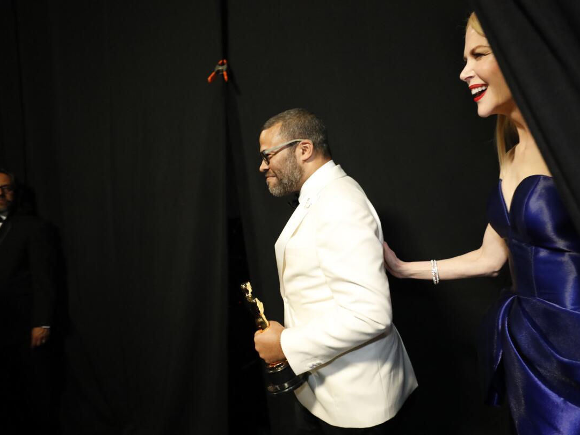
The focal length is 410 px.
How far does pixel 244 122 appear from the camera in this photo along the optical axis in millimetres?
2300

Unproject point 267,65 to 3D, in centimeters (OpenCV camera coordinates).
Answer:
(-12, -82, 222)

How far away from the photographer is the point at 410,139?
1.99m

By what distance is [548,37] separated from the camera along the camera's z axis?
566 mm

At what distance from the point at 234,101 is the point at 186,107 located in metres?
0.32

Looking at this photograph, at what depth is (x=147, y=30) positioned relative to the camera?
2.59 metres

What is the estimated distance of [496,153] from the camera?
1.90 m

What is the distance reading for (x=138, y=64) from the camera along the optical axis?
2657mm

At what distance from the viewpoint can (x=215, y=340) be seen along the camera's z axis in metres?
2.44

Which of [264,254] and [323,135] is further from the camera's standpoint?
[264,254]

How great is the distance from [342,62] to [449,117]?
610 millimetres

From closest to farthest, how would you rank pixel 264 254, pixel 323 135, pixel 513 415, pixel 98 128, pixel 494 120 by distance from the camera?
pixel 513 415 < pixel 323 135 < pixel 494 120 < pixel 264 254 < pixel 98 128

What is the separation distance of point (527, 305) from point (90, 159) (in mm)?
2862

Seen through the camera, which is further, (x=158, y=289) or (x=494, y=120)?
(x=158, y=289)

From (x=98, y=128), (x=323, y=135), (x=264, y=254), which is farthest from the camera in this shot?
(x=98, y=128)

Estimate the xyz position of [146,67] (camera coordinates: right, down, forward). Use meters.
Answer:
(-0.88, -0.94, 2.62)

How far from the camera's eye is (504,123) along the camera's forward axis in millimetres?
1306

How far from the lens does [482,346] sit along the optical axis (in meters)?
1.18

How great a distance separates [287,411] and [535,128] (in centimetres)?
220

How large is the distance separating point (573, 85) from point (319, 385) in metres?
1.15

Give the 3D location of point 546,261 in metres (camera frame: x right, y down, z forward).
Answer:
(0.65, 0.11, 0.99)

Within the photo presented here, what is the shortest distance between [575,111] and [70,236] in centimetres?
324

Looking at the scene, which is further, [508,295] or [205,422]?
[205,422]
